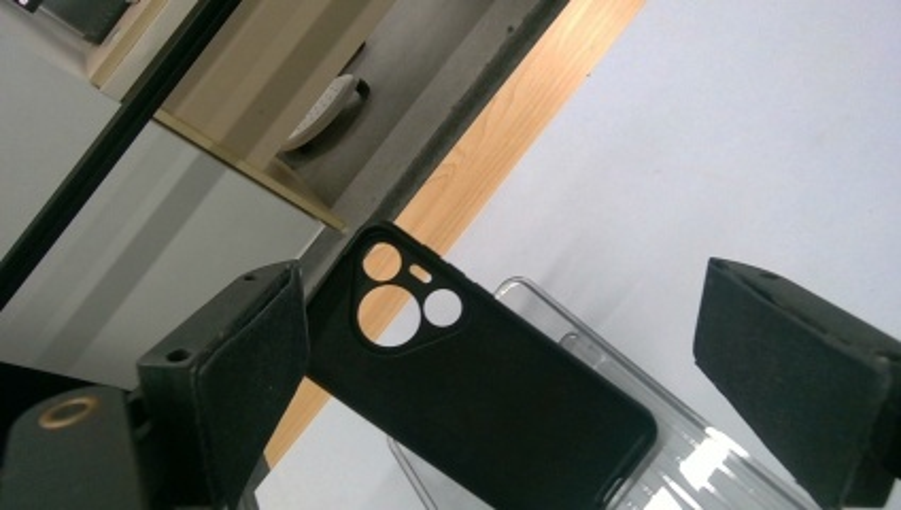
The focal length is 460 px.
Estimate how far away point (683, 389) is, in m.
0.221
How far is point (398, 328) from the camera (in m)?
0.343
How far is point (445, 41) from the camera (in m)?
1.625
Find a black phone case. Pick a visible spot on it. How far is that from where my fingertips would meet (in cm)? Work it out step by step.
Where the fingertips would meet: at (491, 285), depth ~ 11.4 cm
Black phone case: at (479, 394), depth ~ 21.3 cm
Forward = object depth - fingertip depth = 21.3 - 11.4 = 9.9 cm
Right of the fingertips ~ 0.3 cm
Down from the fingertips ~ 5.7 cm
Distance = sqrt(forward**2 + right**2 + down**2) = sqrt(9.9**2 + 0.3**2 + 5.7**2) = 11.4 cm
